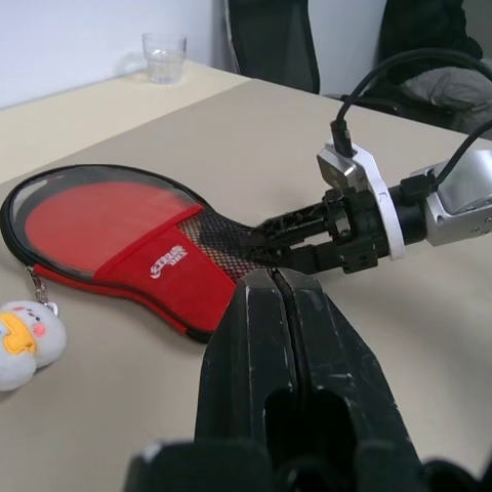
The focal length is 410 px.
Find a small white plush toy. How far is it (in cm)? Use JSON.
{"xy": [3, 347], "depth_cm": 23.2}
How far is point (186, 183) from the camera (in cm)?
45.4
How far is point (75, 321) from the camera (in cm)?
29.4
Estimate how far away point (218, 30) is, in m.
0.938
